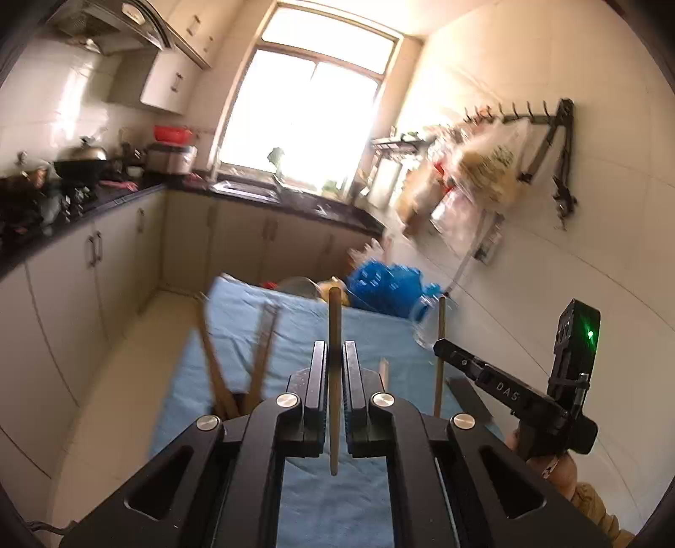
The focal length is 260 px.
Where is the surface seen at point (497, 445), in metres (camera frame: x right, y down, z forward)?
(0.045, 0.046, 0.051)

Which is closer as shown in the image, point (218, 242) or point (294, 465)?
point (294, 465)

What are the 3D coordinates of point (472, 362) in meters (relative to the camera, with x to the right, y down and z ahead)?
(0.121, 0.071, 0.199)

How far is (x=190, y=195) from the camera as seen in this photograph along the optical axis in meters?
1.347

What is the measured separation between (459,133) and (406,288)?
670mm

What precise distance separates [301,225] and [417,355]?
1.139m

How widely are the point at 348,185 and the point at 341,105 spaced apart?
70.7 cm

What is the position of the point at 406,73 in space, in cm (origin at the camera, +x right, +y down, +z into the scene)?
(59.9, -177.7, 161.5)

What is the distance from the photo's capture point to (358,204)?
6.720ft

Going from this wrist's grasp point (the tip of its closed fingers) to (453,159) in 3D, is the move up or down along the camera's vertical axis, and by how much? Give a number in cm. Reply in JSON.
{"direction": "up", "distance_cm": 43.5}

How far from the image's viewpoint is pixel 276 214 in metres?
1.512

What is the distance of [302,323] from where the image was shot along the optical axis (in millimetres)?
636

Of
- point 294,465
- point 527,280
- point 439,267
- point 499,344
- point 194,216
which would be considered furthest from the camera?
point 194,216

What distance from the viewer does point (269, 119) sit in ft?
5.754

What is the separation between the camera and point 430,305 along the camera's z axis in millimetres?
720

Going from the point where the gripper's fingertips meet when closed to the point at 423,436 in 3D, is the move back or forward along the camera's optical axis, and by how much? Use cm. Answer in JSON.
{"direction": "back", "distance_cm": 7.0}

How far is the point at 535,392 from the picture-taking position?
0.131m

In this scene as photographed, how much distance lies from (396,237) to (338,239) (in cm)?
37.4

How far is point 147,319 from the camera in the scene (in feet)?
4.163

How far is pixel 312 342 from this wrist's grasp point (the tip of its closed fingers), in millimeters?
466

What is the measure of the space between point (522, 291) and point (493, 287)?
4.92 inches

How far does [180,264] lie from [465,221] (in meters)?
1.677

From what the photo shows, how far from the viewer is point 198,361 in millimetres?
406

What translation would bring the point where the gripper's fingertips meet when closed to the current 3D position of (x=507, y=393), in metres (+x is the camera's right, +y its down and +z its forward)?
(0.123, 0.045, 0.012)

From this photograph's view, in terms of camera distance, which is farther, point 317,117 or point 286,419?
point 317,117

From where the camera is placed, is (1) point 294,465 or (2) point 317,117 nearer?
(1) point 294,465

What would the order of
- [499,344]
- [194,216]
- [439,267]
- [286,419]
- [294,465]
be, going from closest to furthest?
[286,419] → [294,465] → [499,344] → [439,267] → [194,216]
